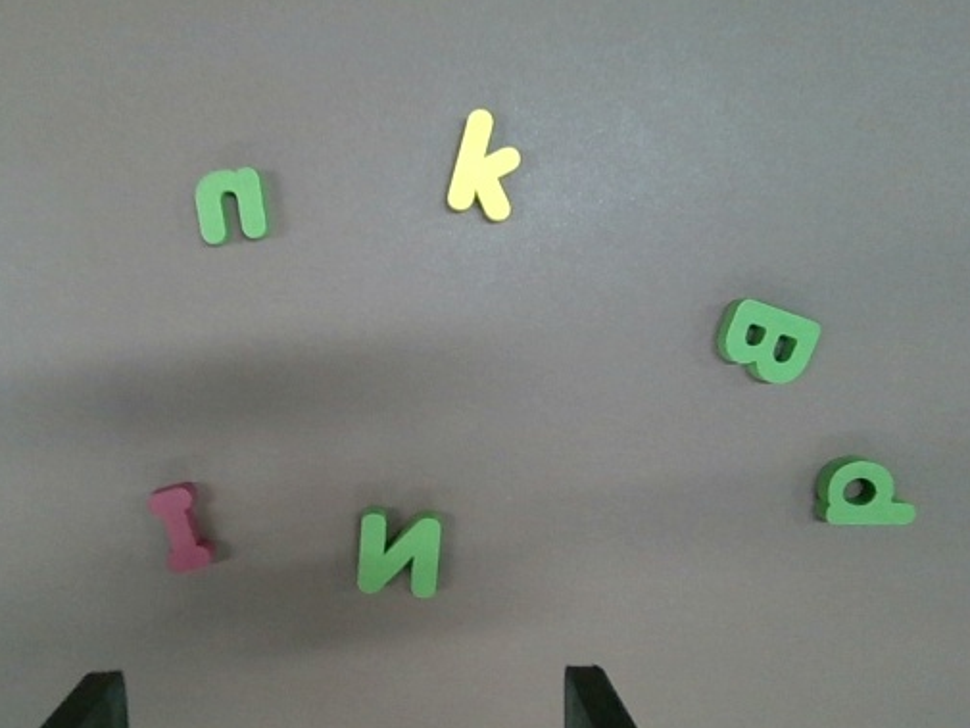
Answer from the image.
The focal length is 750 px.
the small green letter at (765, 339) width estimate: 1.0 in
the small green letter at (765, 339) max extent: 1.4 in
the small green letter at (765, 339) distance from lens: 10.2 in
